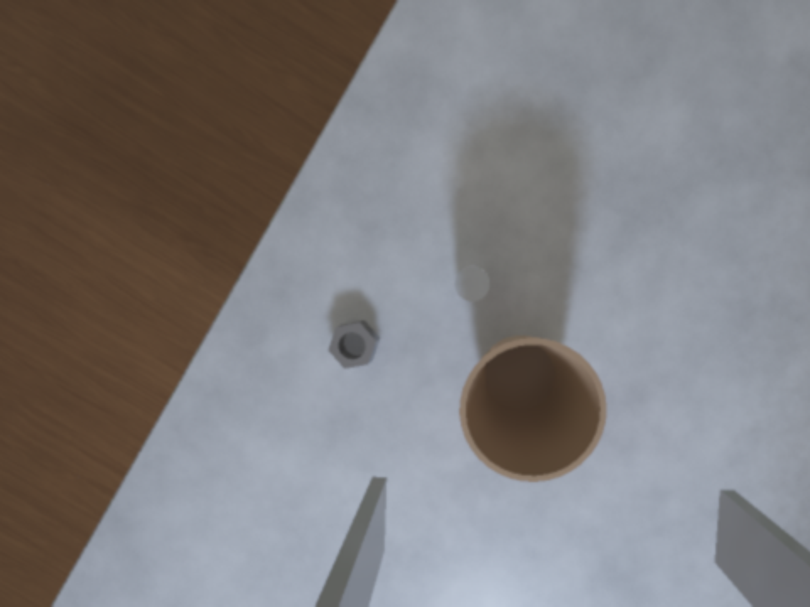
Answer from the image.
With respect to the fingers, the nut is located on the left.
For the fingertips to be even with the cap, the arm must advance 157 millimetres.
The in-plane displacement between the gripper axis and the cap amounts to 18 millimetres left and 57 millimetres up.
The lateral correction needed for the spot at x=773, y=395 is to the right.
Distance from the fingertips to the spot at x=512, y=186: 219 millimetres.
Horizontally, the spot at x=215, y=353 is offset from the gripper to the left.
